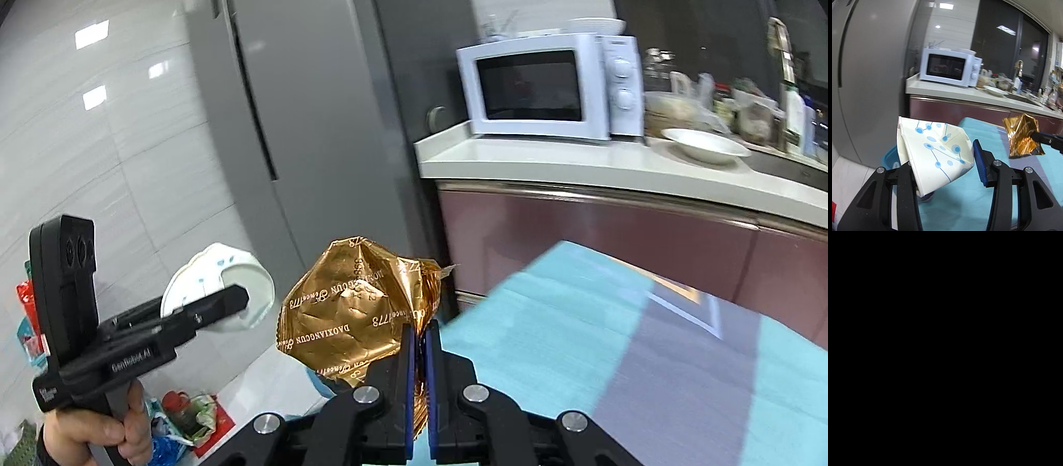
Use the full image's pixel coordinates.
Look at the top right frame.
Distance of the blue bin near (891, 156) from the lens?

Maybe 349 millimetres.

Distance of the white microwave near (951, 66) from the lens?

Maybe 748 millimetres.

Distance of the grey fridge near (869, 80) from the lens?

Maybe 517 millimetres.

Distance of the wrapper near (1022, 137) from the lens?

Maybe 176 millimetres.

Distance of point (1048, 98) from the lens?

Maybe 1141 millimetres.

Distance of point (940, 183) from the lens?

Maybe 81 millimetres.

